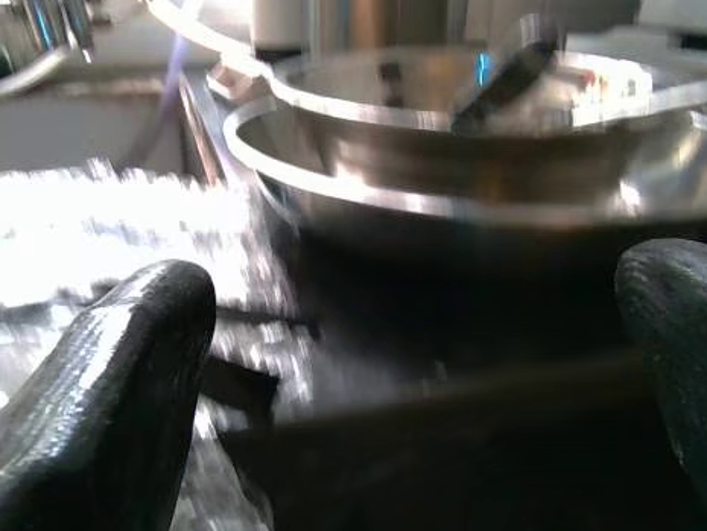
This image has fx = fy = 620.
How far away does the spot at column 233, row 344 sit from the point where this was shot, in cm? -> 13.1 centimeters
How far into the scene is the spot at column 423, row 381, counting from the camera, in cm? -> 13.9 centimeters
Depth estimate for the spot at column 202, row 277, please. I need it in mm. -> 95 millimeters
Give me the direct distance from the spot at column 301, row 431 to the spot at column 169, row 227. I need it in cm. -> 7.2 centimeters
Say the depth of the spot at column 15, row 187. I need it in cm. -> 17.0 centimeters
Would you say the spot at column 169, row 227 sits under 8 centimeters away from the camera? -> no
